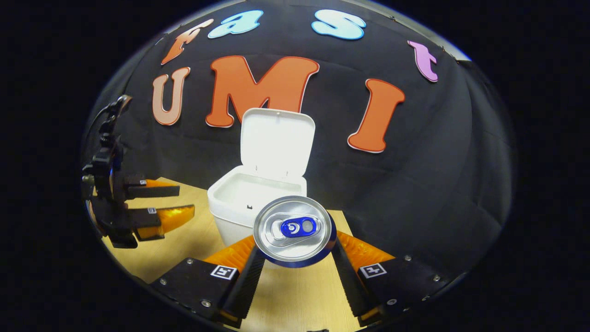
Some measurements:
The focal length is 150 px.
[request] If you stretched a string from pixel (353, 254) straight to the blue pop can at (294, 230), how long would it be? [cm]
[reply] Somewhere around 5.0 cm.
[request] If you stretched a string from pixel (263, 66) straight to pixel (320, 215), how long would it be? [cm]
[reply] Somewhere around 46.2 cm.
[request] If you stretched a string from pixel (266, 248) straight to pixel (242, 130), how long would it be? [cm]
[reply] Somewhere around 35.3 cm.
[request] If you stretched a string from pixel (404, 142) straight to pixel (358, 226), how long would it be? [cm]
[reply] Somewhere around 50.0 cm.
